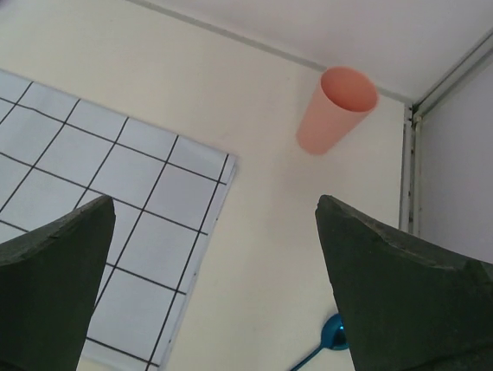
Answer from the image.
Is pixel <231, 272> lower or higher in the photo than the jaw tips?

lower

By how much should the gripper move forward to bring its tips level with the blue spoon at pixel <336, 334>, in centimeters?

approximately 1.4 centimeters

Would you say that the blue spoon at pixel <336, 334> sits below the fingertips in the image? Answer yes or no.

yes

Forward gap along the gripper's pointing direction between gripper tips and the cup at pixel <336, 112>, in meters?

approximately 0.255 meters

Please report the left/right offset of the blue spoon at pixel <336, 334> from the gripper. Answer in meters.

right by 0.148 meters

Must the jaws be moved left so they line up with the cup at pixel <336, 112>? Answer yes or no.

no

